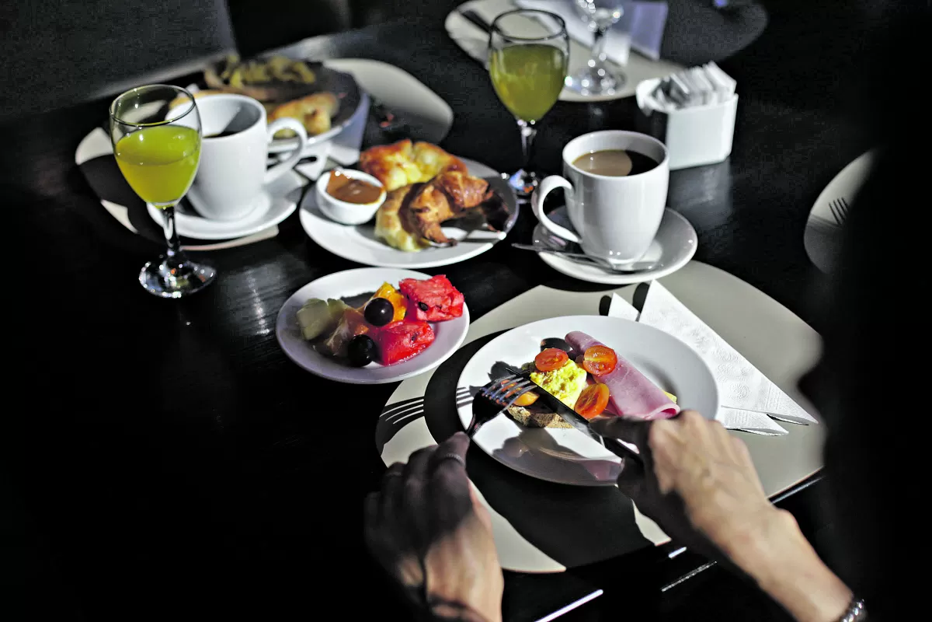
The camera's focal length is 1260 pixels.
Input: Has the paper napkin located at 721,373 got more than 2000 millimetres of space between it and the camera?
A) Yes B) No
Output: B
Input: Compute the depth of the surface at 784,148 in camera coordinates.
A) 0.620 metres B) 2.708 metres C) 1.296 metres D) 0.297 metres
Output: C
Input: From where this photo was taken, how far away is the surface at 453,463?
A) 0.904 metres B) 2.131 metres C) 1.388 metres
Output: A
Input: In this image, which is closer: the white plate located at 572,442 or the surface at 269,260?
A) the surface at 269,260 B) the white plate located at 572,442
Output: B
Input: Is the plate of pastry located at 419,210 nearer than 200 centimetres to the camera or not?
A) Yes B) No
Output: A
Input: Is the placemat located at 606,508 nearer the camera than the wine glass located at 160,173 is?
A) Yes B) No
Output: A
